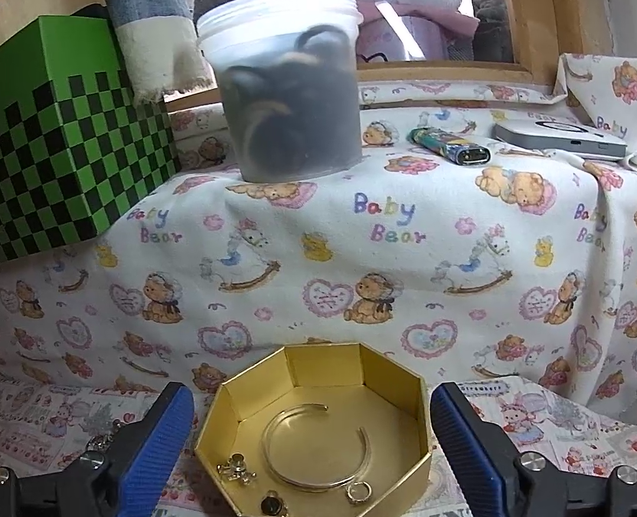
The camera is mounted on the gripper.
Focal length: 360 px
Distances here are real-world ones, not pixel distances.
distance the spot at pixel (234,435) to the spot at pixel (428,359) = 13.7 cm
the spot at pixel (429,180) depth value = 17.6 cm
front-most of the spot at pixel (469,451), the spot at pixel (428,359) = The spot at pixel (469,451)
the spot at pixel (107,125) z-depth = 18.2 cm
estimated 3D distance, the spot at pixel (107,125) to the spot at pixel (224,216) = 9.7 cm
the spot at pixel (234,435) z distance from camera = 20.5 cm
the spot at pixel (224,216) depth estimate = 19.0 cm
